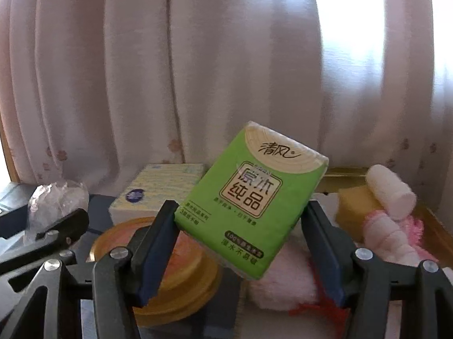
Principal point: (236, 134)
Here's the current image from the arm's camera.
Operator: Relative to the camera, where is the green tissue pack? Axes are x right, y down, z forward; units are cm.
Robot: (0.3, 2.7, 10.1)
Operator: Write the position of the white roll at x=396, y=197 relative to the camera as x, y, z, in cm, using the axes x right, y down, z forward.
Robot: (16.1, 5.7, 20.8)
